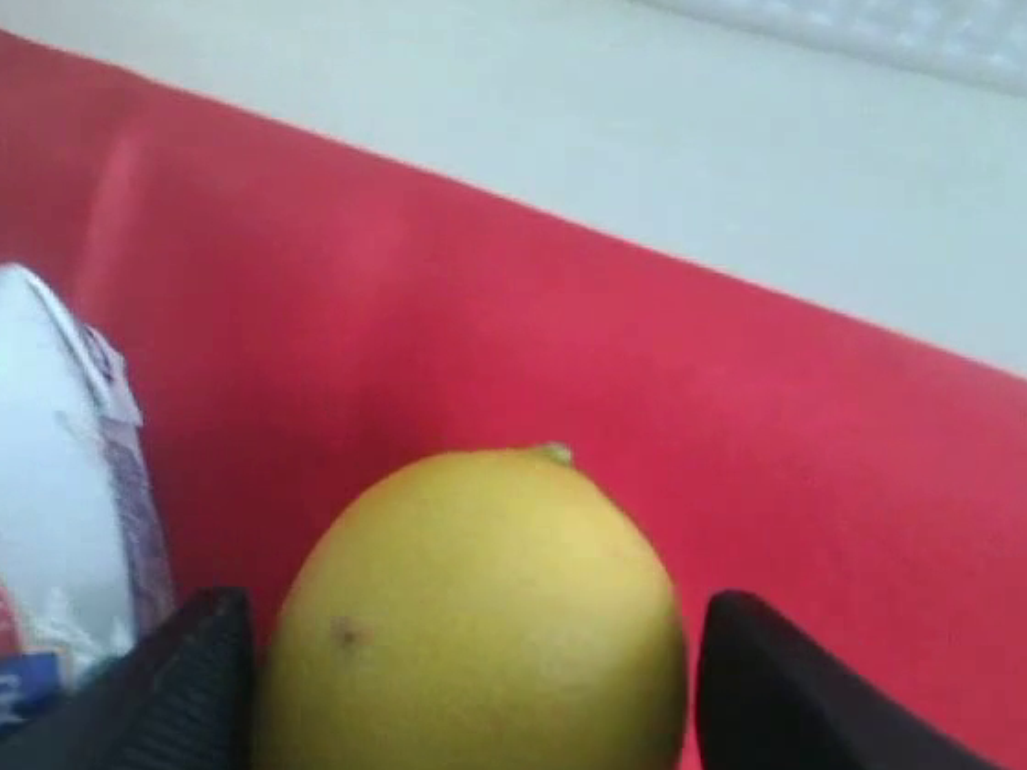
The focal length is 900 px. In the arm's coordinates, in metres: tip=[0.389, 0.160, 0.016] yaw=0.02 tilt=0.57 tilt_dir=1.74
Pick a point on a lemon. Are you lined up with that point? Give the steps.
Lemon: pixel (468, 662)
Where the gripper would land: (485, 656)
Error right in the image ≈ -0.001 m
Error up in the image ≈ 0.001 m
Image right, in the arm's axes = (cos(yaw), sin(yaw)) = (cos(0.02), sin(0.02)) = (1.000, 0.020)
Image up, in the arm's axes = (-sin(yaw), cos(yaw)) = (-0.020, 1.000)
Move = error right × image right + error up × image up = -0.001 × (1.000, 0.020) + 0.001 × (-0.020, 1.000) = (-0.001, 0.001) m
Target = tip + move = (0.389, 0.160) + (-0.001, 0.001) = (0.388, 0.161) m
Length of the move = √((-0.001)² + 0.001²) = 0.001 m
Lined up (within 0.02 m)? 0.001 < 0.02, so yes
